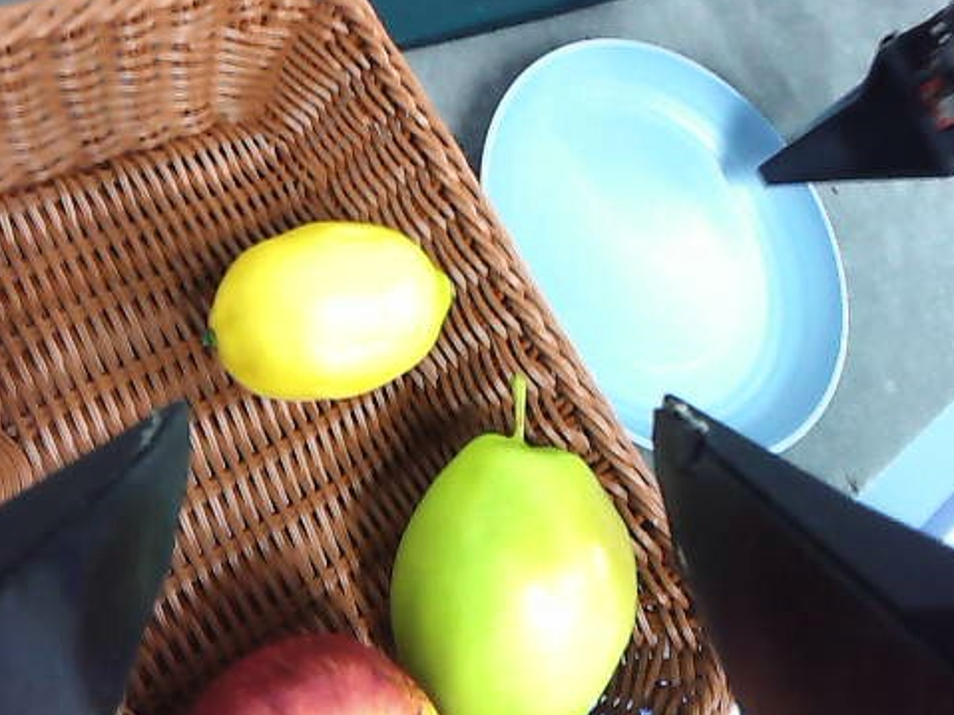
To push the lemon closer to the green fruit at (514, 582), which way in the camera image should the gripper shove it, right or left? Right
Splitting the image with a vertical line between the green fruit at (514, 582) and the lemon, is the lemon in the left or right part? Left
